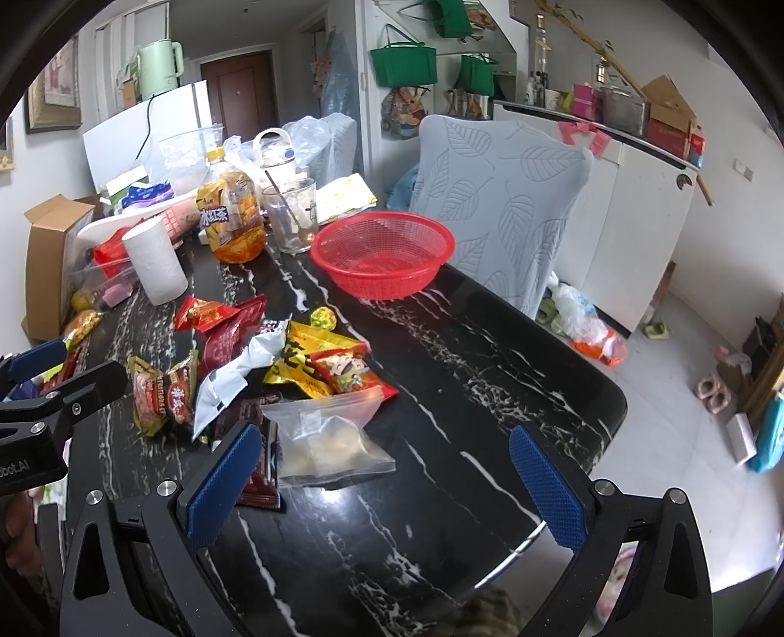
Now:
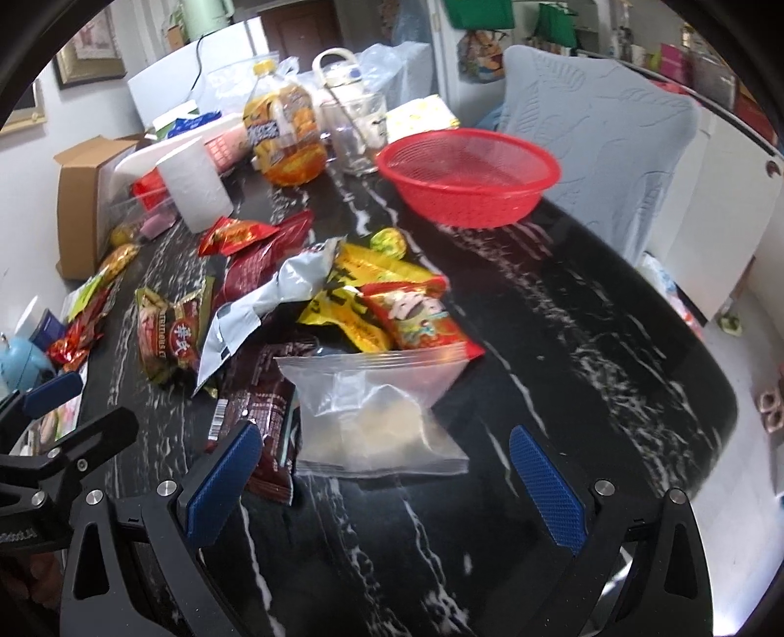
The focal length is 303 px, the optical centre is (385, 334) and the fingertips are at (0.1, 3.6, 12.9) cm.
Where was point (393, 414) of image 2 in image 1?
[341, 434]
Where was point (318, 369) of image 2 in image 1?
[289, 411]
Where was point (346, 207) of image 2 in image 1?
[286, 285]
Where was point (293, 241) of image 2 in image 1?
[253, 321]
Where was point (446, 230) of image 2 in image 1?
[366, 302]
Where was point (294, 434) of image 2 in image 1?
[273, 460]
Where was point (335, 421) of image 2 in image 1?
[306, 442]
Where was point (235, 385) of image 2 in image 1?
[225, 430]
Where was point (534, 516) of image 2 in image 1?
[449, 494]
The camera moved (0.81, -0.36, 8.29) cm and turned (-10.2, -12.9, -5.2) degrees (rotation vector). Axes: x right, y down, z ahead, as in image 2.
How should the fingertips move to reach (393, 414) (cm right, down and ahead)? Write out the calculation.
In image 1: (341, 434)
Lens distortion: too large to triangulate
Depth ≈ 13.6 cm
Right of the camera = (x - centre x) · depth / focal length = (393 - 385) · 13.6 / 303 = 0.4 cm
Down from the camera = (y - centre y) · depth / focal length = (414 - 334) · 13.6 / 303 = 3.6 cm
Offset = (right, down, depth) - fingertips = (0.4, 3.6, 13.6) - (0.1, 3.6, 12.9) = (0.3, 0.0, 0.7) cm
Between the fingers? maybe
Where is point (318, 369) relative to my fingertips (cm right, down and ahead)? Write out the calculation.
In image 1: (289, 411)
Lens distortion: too large to triangulate
Depth ≈ 13.8 cm
Right of the camera = (x - centre x) · depth / focal length = (318 - 385) · 13.8 / 303 = -3.1 cm
Down from the camera = (y - centre y) · depth / focal length = (369 - 334) · 13.8 / 303 = 1.6 cm
Offset = (right, down, depth) - fingertips = (-3.1, 1.6, 13.8) - (0.1, 3.6, 12.9) = (-3.2, -2.0, 0.9) cm
Between the fingers? maybe
